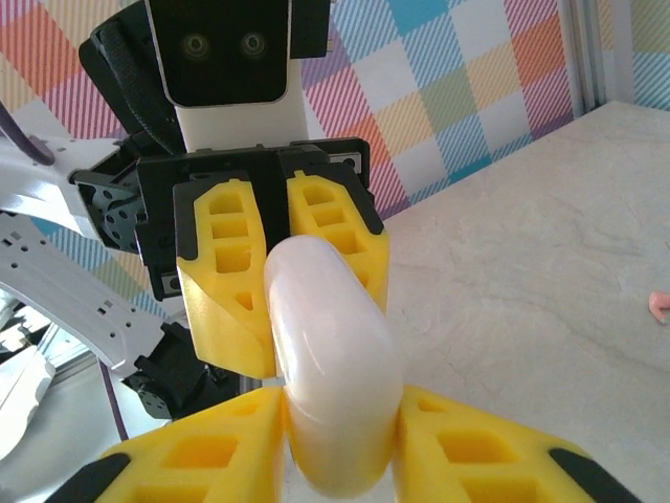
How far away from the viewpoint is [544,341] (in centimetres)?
41.3

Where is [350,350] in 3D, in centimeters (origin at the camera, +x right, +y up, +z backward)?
(0.4, -1.7, -7.2)

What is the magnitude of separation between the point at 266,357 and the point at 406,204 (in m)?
0.72

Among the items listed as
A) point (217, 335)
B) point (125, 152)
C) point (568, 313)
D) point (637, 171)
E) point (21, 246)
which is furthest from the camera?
point (637, 171)

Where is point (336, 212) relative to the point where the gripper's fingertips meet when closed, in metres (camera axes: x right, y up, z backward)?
(0.001, 0.048, -0.042)

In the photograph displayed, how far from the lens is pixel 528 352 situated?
16.22 inches

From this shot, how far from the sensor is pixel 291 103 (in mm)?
164

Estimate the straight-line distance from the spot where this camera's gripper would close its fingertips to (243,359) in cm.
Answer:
2.9

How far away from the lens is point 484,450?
0.231 feet

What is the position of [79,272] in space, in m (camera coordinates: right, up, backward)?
(-0.251, -0.020, -0.408)

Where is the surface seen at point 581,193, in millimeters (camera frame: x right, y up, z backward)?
(343, 81, -556)

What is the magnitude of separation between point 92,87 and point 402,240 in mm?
520

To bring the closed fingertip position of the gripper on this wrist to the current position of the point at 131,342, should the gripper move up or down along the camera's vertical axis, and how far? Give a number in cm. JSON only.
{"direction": "down", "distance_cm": 5.7}

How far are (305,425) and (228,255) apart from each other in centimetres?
5.8

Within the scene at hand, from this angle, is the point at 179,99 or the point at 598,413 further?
the point at 598,413

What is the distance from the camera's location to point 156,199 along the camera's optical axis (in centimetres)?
15.4

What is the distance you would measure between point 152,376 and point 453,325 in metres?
0.34

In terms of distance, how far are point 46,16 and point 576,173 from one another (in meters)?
0.77

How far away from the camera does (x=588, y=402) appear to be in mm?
350

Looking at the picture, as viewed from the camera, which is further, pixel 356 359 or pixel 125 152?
pixel 125 152

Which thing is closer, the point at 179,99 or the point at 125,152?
the point at 179,99

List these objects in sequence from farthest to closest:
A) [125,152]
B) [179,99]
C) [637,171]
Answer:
[637,171] → [125,152] → [179,99]

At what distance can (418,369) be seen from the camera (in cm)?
45.5

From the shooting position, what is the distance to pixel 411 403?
0.260ft

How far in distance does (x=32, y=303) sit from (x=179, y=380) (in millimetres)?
161

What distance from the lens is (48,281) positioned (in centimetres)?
38.8

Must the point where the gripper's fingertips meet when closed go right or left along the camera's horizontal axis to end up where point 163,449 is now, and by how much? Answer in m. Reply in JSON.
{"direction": "left", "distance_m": 0.028}
